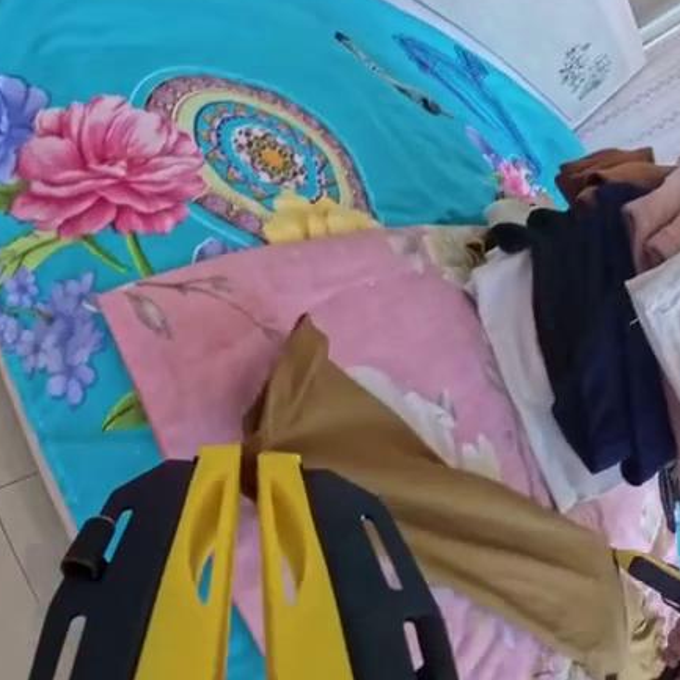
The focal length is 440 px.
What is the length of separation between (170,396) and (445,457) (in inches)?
6.98

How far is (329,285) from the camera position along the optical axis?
28.4cm

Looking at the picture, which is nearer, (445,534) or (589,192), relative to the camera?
(445,534)

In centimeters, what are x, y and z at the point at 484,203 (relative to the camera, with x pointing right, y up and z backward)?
(19.0, 18.2, -57.0)

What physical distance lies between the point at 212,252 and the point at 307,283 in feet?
0.195

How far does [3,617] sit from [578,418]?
808 millimetres

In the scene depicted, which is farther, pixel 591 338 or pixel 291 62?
pixel 291 62

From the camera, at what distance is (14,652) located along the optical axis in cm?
44.1

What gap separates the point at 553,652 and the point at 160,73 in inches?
22.63

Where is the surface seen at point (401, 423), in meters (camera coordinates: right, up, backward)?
(0.037, -0.048, -0.261)

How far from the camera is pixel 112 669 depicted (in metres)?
0.049

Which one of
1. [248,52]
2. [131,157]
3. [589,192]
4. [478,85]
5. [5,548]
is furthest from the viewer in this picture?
[478,85]

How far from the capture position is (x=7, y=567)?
0.495 metres

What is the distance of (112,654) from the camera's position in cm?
5.2

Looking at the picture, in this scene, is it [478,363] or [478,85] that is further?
[478,85]

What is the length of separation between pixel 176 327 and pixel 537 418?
1.003 ft

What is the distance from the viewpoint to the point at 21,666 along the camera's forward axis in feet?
1.425

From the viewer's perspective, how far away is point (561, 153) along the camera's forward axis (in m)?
1.216

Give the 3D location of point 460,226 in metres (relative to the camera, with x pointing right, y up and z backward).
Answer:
(0.132, 0.125, -0.480)

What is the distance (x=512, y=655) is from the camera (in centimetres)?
27.2

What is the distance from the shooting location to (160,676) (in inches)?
1.99

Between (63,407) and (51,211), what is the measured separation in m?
0.120

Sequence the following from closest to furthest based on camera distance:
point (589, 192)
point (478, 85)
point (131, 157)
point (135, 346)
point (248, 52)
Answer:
point (135, 346) < point (131, 157) < point (589, 192) < point (248, 52) < point (478, 85)
